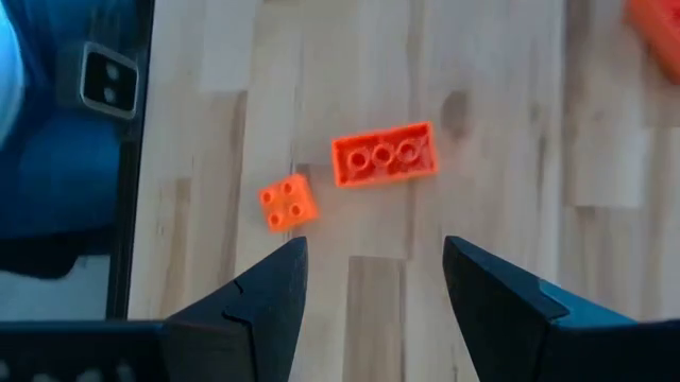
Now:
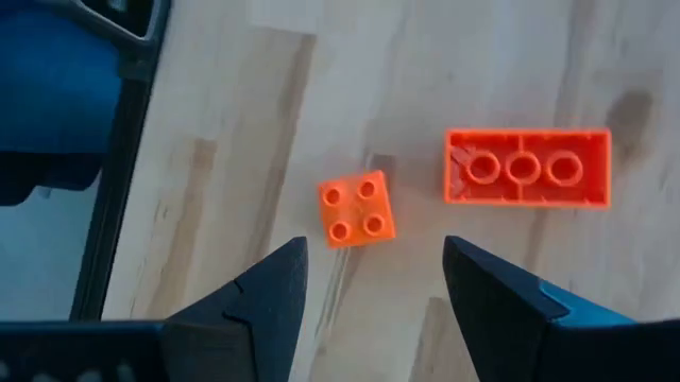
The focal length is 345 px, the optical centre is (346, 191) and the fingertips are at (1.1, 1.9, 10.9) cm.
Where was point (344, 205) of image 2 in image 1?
[274, 202]
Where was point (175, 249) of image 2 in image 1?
[173, 255]
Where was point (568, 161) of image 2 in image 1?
[409, 145]
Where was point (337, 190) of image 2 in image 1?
[268, 193]
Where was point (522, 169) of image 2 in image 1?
[382, 156]
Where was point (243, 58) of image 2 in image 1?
[200, 116]
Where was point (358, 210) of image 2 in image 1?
[284, 203]
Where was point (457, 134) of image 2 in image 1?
[338, 141]
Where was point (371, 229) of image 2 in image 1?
[294, 214]
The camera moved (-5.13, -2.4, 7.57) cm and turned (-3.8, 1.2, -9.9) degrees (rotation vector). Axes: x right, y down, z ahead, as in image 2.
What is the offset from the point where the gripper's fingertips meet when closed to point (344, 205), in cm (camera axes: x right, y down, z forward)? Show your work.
Same point in image 1: (274, 202)
Lens distortion: small
Corrected for the turn = (274, 202) rotated by (3.8, -1.2, 9.9) degrees = (268, 166)
Parallax in x = 268 − 344 = -76 px
Pixels from centre = 268 − 346 = -78 px
Depth = (focal length × move right − pixels from centre × move ahead) ÷ parallax = (345 × (-5.13) − (-78) × 7.57) ÷ (-76) = (-1769.85 − (-590.46)) ÷ (-76) = -1179.39 ÷ (-76) = 15.5 cm
Right of the camera = (x − centre x) × depth ÷ focal length = (344 − 346) × 15.5 ÷ 345 = -0.1 cm
Down from the camera = (y − centre y) × depth ÷ focal length = (205 − 191) × 15.5 ÷ 345 = 0.6 cm
From the fingertips = (right, down, depth) − fingertips = (-0.1, 0.6, 15.5) − (1.1, 1.9, 10.9) = (-1.2, -1.3, 4.6) cm
Between the fingers? no
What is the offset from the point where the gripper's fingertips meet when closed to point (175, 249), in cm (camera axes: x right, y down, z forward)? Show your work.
Same point in image 1: (173, 255)
Lens distortion: small
Corrected for the turn = (173, 255) rotated by (3.8, -1.2, 9.9) degrees = (159, 201)
Parallax in y = 201 − 249 = -48 px
Pixels from centre = 201 − 191 = 10 px
Depth = (focal length × move down − pixels from centre × move ahead) ÷ parallax = (345 × (-2.4) − 10 × 7.57) ÷ (-48) = (-828 − 75.7) ÷ (-48) = -903.7 ÷ (-48) = 18.8 cm
Right of the camera = (x − centre x) × depth ÷ focal length = (175 − 346) × 18.8 ÷ 345 = -9.3 cm
Down from the camera = (y − centre y) × depth ÷ focal length = (249 − 191) × 18.8 ÷ 345 = 3.2 cm
From the fingertips = (right, down, depth) − fingertips = (-9.3, 3.2, 18.8) − (1.1, 1.9, 10.9) = (-10.4, 1.3, 7.9) cm
Between the fingers? no
